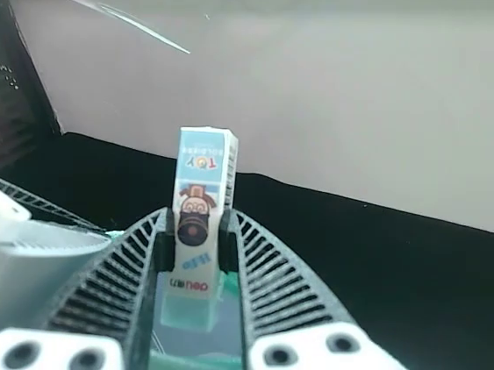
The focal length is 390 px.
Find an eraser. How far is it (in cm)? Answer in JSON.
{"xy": [206, 166], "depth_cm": 13.7}
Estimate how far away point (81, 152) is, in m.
0.66
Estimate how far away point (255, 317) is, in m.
0.09
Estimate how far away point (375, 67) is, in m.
0.37
